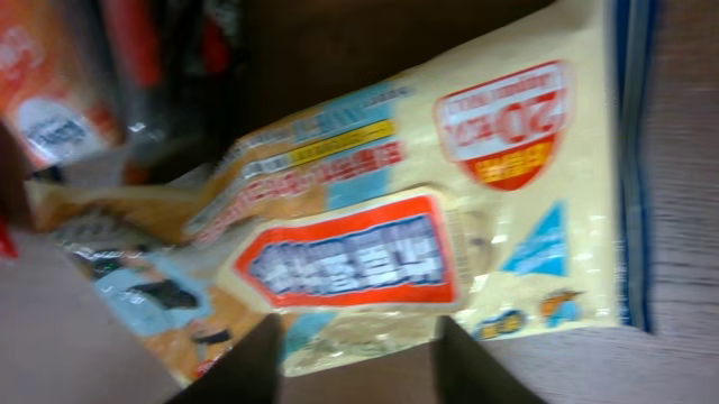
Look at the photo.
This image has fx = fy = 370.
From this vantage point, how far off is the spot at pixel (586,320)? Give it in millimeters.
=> 164 millimeters
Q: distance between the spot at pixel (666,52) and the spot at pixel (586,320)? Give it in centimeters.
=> 11.3 centimeters
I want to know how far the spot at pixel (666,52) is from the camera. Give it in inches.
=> 5.0 inches
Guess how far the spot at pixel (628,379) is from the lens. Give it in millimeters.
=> 187 millimeters
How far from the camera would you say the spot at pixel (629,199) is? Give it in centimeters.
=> 14.9 centimeters
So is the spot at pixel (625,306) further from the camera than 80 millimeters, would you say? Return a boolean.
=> True
